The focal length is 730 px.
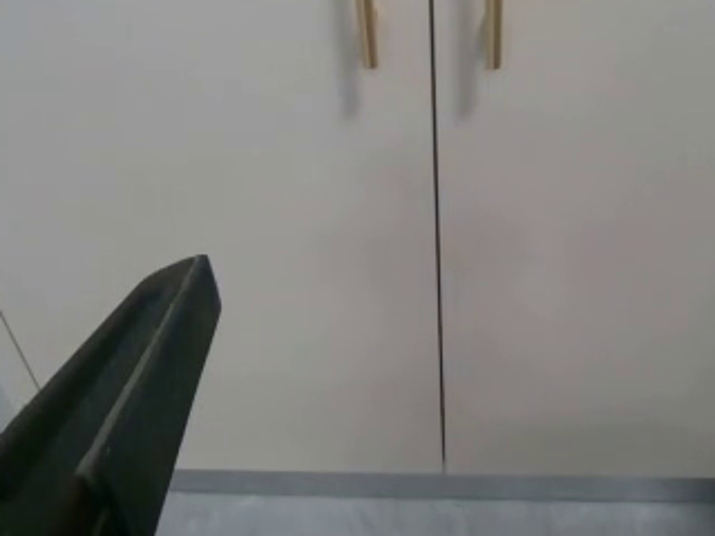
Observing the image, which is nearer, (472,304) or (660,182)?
(660,182)

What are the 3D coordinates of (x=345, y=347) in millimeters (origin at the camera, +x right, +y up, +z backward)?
(-10, -68, -633)

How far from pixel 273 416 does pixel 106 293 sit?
186 mm

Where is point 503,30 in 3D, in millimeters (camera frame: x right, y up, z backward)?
(91, 148, -459)

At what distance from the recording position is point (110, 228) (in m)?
0.584

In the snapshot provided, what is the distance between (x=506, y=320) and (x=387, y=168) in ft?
0.547

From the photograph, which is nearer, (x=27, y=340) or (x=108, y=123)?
(x=108, y=123)

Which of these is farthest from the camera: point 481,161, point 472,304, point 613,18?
point 472,304

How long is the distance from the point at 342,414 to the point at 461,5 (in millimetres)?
383

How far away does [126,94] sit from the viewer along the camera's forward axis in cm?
51.6

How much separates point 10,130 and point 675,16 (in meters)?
0.450

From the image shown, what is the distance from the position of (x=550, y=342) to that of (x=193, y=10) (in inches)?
14.48

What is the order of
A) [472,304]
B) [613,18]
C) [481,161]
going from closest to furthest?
[613,18] → [481,161] → [472,304]

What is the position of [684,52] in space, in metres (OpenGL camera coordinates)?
(0.205, 0.136, -0.451)

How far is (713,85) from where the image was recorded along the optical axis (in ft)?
1.510

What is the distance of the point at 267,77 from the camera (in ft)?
1.630

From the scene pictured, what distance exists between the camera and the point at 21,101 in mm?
529

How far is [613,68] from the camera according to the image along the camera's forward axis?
1.519 ft

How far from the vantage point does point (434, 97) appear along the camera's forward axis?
49.3 cm

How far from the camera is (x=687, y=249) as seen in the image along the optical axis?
1.755 feet

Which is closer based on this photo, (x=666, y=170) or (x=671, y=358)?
(x=666, y=170)

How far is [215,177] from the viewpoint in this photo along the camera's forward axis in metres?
0.546

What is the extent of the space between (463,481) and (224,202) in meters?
0.435
